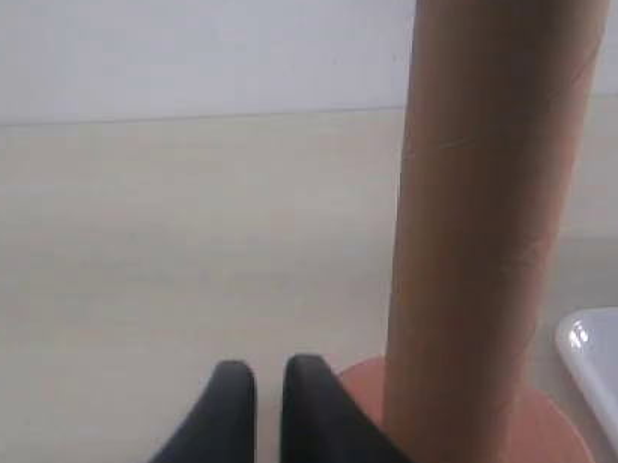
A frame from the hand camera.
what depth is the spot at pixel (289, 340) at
roughly 416 mm
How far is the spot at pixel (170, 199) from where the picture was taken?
roughly 557 mm
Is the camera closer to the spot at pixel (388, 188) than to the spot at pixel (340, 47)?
yes
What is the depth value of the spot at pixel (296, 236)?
roughly 509 mm
